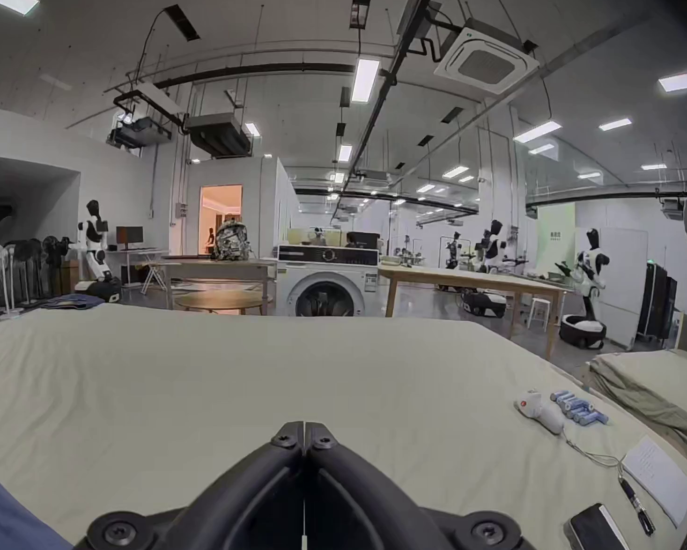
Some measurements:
- Now find how far point (249, 200) is from point (438, 489). Measure in feet. Leave out the unit.
= 22.0
- What's the camera depth reading for point (438, 489) (feet)? Leave out the unit.
= 0.8
- what is distance of point (249, 200) to the camera
Measure in feet. Leave out the unit.
= 20.1
- Tell me the distance from the viewpoint to point (328, 167). Measure in feet. Leave out the unit.
= 28.2
